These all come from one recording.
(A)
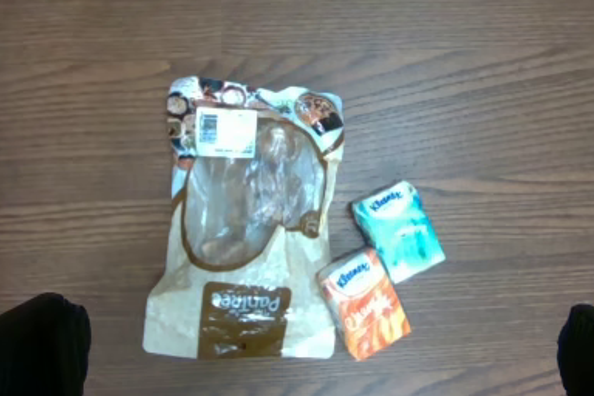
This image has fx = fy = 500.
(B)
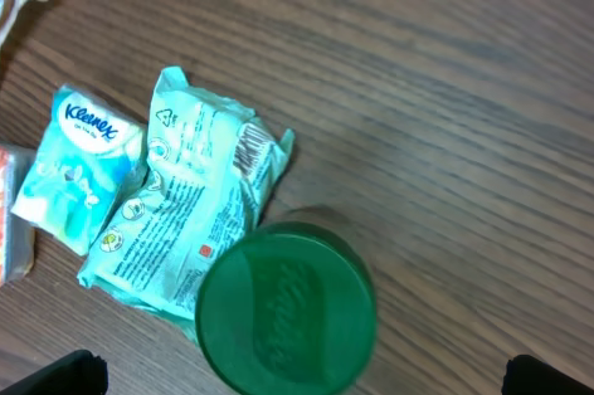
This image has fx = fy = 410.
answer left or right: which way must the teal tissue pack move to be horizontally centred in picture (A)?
left
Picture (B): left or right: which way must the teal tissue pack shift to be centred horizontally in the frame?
right
